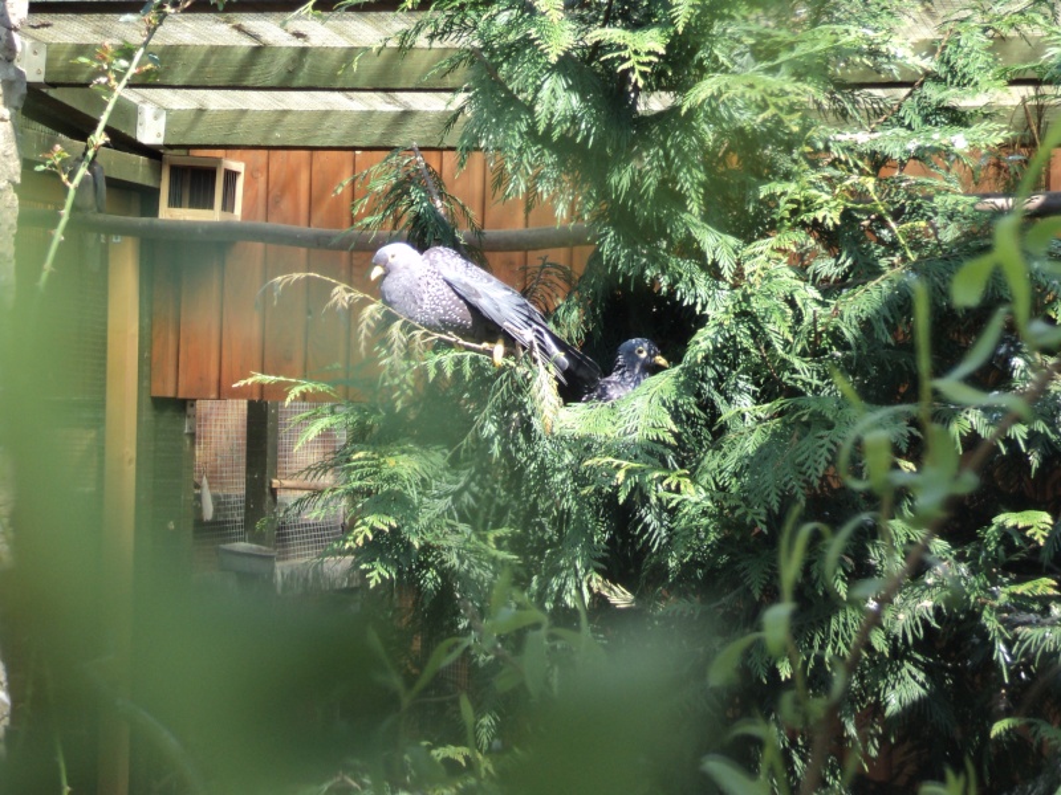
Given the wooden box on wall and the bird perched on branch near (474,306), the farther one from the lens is the wooden box on wall.
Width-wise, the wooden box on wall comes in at 0.14 m.
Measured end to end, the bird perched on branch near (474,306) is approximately 0.37 m.
